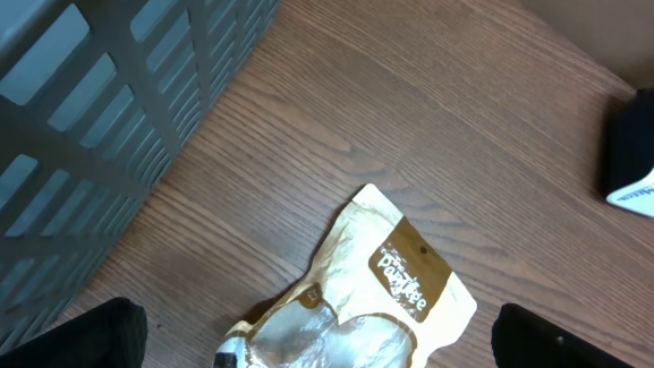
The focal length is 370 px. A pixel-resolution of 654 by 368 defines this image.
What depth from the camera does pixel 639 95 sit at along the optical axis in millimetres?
388

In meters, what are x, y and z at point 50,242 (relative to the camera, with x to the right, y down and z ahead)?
(-0.114, 0.024, 0.147)

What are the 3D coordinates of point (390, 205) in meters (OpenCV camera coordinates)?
(0.058, 0.020, 0.340)

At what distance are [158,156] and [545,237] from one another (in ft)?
1.198

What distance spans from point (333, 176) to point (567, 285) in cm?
26.1

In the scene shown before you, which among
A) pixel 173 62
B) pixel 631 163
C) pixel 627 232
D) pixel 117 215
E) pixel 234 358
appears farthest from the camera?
pixel 627 232

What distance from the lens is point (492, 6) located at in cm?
41.0

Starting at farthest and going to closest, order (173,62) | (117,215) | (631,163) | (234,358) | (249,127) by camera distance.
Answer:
(631,163) → (249,127) → (234,358) → (117,215) → (173,62)

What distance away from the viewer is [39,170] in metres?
0.108

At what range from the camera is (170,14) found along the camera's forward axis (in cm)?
12.7

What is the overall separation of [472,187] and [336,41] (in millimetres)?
196

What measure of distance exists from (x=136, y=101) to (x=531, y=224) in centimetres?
37.0

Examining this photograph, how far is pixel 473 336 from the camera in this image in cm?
34.1

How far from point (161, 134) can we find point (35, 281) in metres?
0.090

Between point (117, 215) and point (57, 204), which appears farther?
point (117, 215)

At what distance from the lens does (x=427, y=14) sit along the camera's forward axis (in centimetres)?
39.0

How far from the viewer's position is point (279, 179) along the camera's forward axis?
327mm

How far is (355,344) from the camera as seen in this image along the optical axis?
0.283m

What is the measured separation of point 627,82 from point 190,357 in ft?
1.777

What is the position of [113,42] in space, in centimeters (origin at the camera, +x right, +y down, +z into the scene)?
(-6.2, -4.1, 10.6)

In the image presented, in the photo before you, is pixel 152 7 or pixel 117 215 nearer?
pixel 152 7

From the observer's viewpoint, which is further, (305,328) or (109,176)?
(305,328)

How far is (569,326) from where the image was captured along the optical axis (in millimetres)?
364
